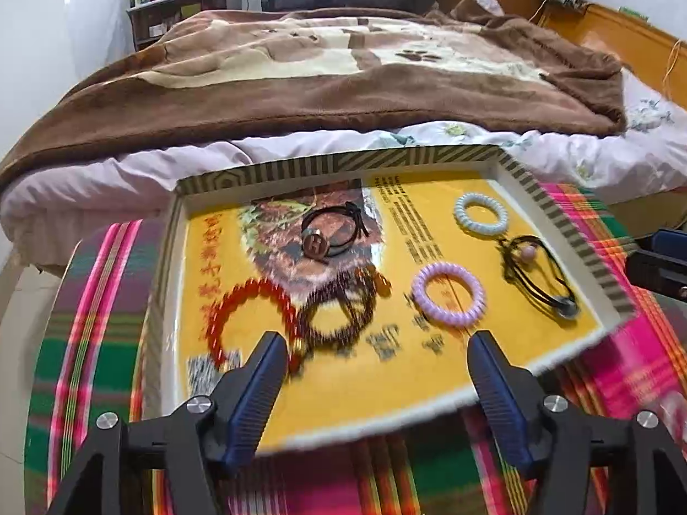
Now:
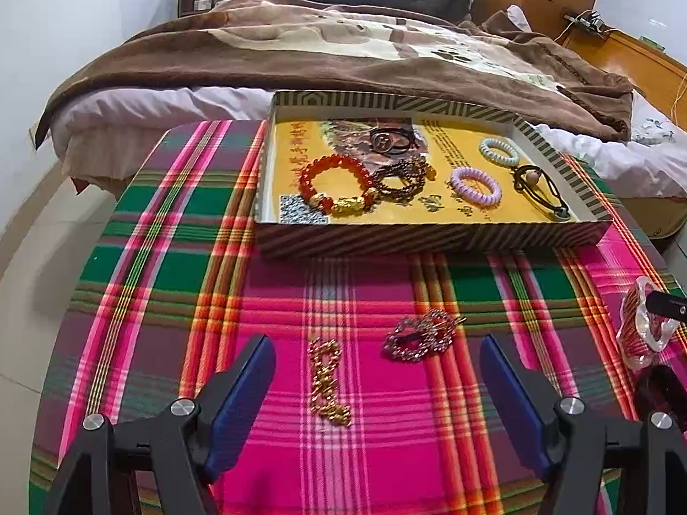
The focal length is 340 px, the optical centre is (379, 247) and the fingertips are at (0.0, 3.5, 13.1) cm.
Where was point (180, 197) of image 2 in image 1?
[88, 360]
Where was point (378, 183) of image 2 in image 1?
[306, 327]
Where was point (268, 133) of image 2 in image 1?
[171, 249]
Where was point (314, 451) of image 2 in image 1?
out of view
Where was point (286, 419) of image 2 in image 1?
out of view
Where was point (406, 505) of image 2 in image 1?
out of view
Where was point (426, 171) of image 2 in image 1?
[375, 287]
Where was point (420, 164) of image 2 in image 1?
[366, 278]
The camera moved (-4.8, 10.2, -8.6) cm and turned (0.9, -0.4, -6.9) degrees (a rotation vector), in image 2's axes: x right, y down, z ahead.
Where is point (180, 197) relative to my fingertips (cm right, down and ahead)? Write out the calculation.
In image 1: (88, 360)
Lens distortion: too large to triangulate
Depth ≈ 25.3 cm
Right of the camera ≈ -17.1 cm
Down from the camera ≈ -4.3 cm
From the fingertips = (right, down, depth) - fingertips = (-17.1, -4.3, 25.3) - (0.0, 3.5, 13.1) = (-17.1, -7.8, 12.2) cm
Would closing now pinch that exact spot? no
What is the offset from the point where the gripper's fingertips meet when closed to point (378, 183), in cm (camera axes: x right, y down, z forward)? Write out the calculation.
In image 1: (306, 327)
Lens distortion: small
With the camera's turn undone = (306, 327) rotated by (-0.9, 0.4, 6.9) degrees = (299, 323)
Parallax in y = 323 - 183 = 140 px
Pixels from centre = 323 - 247 = 76 px
Depth = (focal length · move down - pixels from centre · move ahead) / parallax = (340 · 10.2 - 76 · (-8.6)) / 140 = (3468 - (-653.6)) / 140 = 4121.6 / 140 = 29.4 cm
Right of the camera = (x - centre x) · depth / focal length = (378 - 379) · 29.4 / 340 = -0.1 cm
Down from the camera = (y - centre y) · depth / focal length = (183 - 247) · 29.4 / 340 = -5.5 cm
From the fingertips = (right, down, depth) - fingertips = (-0.1, -5.5, 29.4) - (0.0, 3.5, 13.1) = (-0.1, -9.0, 16.3) cm
Would closing now pinch that exact spot? no
